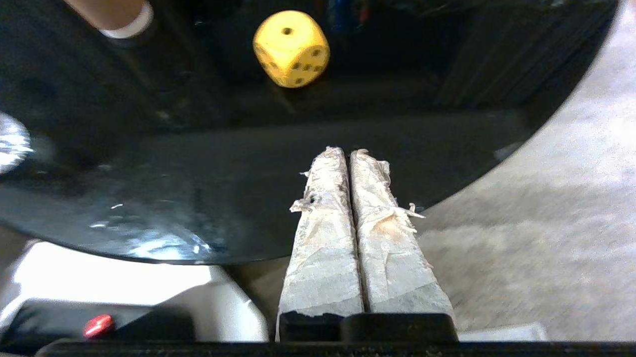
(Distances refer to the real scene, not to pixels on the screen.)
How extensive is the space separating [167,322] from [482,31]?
0.683m

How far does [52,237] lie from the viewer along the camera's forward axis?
0.927 ft

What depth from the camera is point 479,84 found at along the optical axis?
0.304 metres

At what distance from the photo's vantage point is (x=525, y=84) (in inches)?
11.86

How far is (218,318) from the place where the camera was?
24.98 inches

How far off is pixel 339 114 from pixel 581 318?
64.1cm

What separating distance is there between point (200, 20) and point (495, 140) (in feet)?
1.064

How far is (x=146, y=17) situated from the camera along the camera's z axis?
35.1 centimetres

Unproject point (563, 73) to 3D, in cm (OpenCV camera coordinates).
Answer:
(23.3, -10.0, 30.2)

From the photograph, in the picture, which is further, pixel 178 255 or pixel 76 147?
pixel 76 147

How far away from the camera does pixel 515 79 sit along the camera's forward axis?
0.995ft

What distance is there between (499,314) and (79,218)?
680mm

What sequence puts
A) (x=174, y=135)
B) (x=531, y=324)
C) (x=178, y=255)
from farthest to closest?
(x=531, y=324), (x=174, y=135), (x=178, y=255)

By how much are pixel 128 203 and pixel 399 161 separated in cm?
24.7

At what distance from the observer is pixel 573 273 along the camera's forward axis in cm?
61.7

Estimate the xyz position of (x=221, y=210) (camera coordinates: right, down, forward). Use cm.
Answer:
(-8.4, 2.9, 28.1)

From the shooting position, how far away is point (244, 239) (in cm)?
27.1

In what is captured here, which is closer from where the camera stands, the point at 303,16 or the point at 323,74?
the point at 303,16

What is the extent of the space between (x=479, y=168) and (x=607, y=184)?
60.4 cm

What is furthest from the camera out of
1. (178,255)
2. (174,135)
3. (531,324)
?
(531,324)

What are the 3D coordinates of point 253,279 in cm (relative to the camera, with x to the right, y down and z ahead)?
(-13.4, 21.2, 67.1)

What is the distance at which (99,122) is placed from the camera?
1.047 feet
